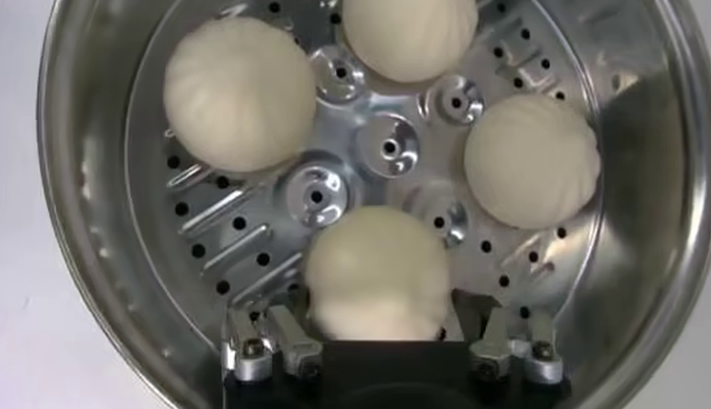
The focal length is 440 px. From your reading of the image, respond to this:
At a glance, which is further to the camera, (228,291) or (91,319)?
(91,319)

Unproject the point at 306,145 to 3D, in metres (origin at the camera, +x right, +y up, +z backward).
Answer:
(-0.028, 0.033, -0.247)

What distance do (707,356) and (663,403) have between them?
0.065 meters

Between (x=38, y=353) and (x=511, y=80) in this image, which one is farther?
(x=38, y=353)

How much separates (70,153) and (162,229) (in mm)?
65

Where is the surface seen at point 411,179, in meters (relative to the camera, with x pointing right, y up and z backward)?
(0.033, 0.015, -0.255)

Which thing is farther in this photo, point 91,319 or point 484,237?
point 91,319

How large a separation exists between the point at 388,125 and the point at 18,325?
0.322 meters

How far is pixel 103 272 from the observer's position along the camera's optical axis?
169 millimetres

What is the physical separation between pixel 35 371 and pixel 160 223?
219 millimetres

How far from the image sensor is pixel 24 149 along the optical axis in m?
0.350

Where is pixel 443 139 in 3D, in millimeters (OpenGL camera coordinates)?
(53, 39, -259)

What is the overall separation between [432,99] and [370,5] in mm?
64

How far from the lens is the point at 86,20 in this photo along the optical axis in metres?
0.172

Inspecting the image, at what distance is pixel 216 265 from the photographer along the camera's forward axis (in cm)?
23.6

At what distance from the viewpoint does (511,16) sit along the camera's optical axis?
0.266 metres

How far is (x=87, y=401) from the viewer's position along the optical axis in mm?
341

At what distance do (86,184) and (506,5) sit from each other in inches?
9.81

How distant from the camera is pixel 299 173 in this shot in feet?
0.808

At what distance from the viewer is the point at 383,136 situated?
25.4 centimetres

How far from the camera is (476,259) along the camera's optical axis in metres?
0.261
